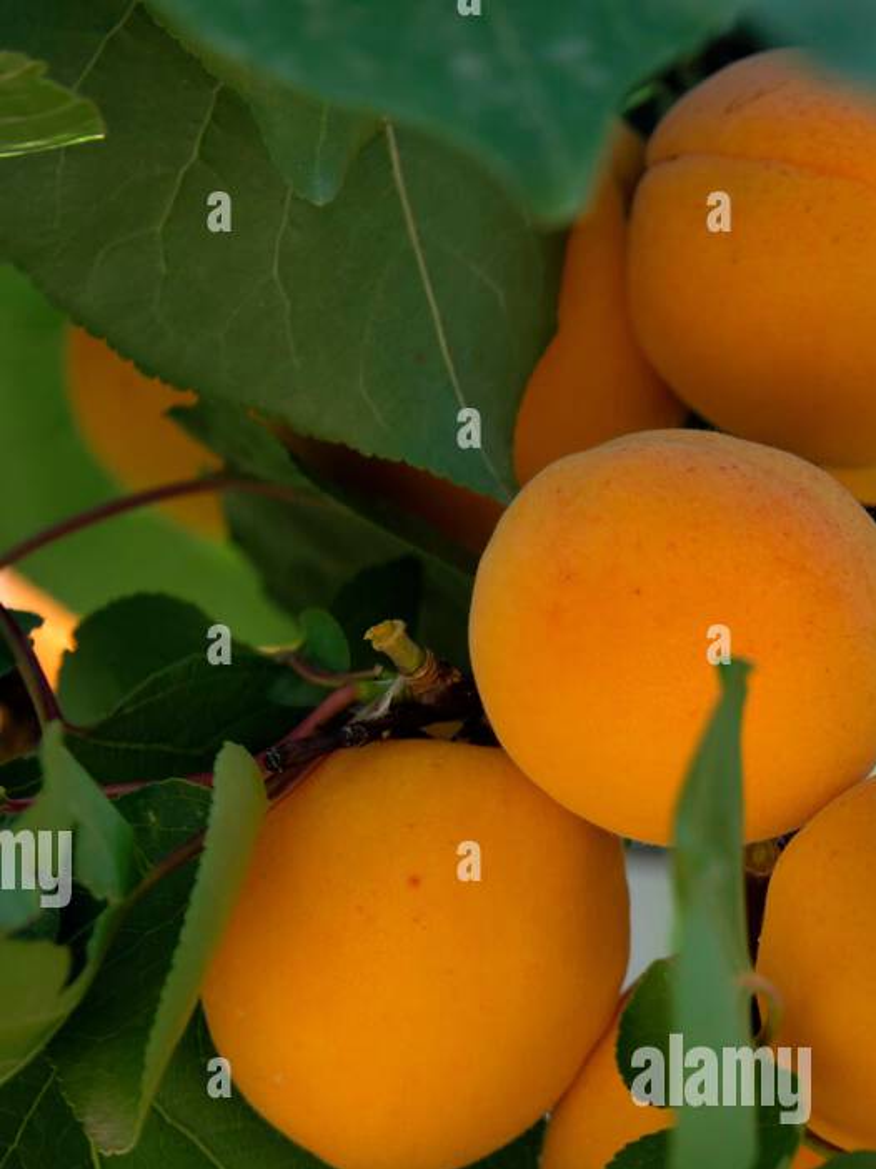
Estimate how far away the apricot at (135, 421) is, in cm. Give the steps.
Edges: (69, 329), (222, 539)
Physical size ≈ 2.9 cm
Apparent size = √((222 − 69)² + (539 − 329)²) = 260 px
Focal length ≈ 6730 px
Distance from the camera = focal length × physical size / apparent size = 6730 × 2.9 / 260 = 75.1 cm
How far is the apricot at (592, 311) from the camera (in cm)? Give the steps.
Edges: (621, 126), (668, 429)
Physical size ≈ 3.1 cm
Apparent size = √((668 − 621)² + (429 − 126)²) = 307 px
Distance from the camera = focal length × physical size / apparent size = 6730 × 3.1 / 307 = 68.0 cm
